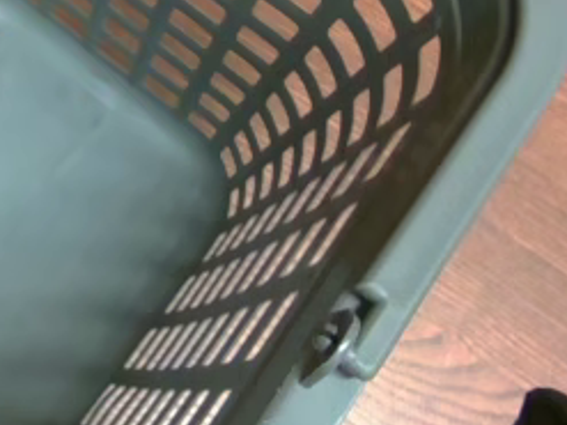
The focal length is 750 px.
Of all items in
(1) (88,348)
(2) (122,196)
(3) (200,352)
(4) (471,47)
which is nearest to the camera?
(4) (471,47)

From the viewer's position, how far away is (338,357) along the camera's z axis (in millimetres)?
183

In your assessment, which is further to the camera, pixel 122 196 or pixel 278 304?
pixel 122 196

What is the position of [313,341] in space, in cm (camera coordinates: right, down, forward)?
(0.6, 3.1, 19.1)

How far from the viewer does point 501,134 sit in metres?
0.210

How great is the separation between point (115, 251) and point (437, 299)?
218mm

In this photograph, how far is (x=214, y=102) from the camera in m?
0.442

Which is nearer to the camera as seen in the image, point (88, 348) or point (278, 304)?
point (278, 304)

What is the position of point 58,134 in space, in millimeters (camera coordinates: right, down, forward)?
(-139, -48, 443)

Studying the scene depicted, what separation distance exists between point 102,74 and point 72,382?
187 mm

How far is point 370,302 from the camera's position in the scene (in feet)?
0.626

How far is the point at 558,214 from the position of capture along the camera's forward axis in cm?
57.2

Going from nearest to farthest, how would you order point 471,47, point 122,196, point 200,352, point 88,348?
point 471,47 → point 200,352 → point 88,348 → point 122,196

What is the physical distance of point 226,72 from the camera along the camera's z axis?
0.389 m

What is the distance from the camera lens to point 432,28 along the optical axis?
259mm

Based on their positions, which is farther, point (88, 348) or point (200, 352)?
point (88, 348)

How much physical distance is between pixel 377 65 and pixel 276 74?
0.257 ft

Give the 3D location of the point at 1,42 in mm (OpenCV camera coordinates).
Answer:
(-178, -107, 445)

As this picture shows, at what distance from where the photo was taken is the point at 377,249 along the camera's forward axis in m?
0.197

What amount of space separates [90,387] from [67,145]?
144mm

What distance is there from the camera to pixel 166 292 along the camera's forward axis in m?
0.436

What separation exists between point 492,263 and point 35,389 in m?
0.316

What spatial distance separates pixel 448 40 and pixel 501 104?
0.048 m
